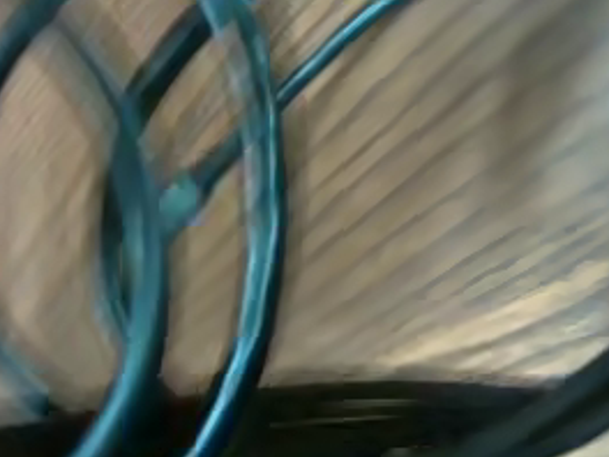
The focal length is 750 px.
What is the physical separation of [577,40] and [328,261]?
93 millimetres

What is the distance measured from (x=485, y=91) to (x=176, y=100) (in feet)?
0.379

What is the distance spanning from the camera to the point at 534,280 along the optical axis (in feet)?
0.568

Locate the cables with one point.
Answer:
[374, 418]

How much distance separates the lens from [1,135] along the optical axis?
0.338 metres

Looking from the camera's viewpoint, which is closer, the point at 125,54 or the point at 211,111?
the point at 211,111

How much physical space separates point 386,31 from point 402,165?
3.5 cm

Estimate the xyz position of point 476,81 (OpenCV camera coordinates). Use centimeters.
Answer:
(4.2, -3.6, 18.0)

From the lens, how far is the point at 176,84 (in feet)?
0.839

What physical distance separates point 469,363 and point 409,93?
0.234 feet

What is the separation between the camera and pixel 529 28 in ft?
0.554

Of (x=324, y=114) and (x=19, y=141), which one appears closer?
(x=324, y=114)

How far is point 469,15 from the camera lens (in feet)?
0.589

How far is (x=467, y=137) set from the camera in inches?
7.19

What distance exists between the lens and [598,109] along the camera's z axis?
0.159 meters

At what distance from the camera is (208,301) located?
0.837ft

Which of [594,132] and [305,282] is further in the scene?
[305,282]

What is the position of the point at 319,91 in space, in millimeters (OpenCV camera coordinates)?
(5, -38, 214)
